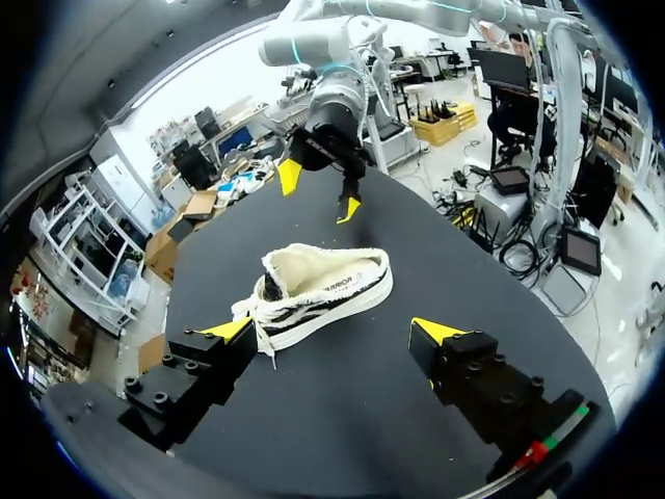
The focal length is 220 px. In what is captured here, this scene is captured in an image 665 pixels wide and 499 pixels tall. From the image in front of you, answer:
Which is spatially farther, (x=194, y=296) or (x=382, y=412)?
(x=194, y=296)

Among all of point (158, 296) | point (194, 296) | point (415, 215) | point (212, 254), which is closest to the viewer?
point (415, 215)

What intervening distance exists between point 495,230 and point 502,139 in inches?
42.93

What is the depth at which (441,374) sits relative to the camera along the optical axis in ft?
0.23

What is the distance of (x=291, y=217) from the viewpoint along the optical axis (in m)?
0.52

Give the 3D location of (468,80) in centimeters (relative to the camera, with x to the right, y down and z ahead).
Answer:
(346.1, -423.0, 369.0)

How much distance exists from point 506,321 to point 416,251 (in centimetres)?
18.4

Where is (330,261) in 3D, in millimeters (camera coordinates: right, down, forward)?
(-5, 25, 313)

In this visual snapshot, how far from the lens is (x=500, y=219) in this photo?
2.759 feet

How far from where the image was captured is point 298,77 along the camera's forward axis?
5.325ft

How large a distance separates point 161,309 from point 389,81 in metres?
3.20

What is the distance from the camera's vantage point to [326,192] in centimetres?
53.9

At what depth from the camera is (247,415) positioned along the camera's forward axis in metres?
0.23

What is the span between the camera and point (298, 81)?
165.3cm

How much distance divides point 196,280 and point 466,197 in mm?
1638

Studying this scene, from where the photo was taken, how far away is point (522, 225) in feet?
2.84

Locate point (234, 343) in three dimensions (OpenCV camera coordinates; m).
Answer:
(-0.043, 0.043, 0.080)

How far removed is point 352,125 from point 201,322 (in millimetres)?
487

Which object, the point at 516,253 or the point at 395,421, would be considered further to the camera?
the point at 516,253

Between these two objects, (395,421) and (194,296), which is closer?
(395,421)

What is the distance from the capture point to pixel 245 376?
0.28 m

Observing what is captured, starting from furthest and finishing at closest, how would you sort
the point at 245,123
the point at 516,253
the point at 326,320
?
the point at 245,123
the point at 516,253
the point at 326,320

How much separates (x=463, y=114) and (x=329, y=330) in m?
2.71
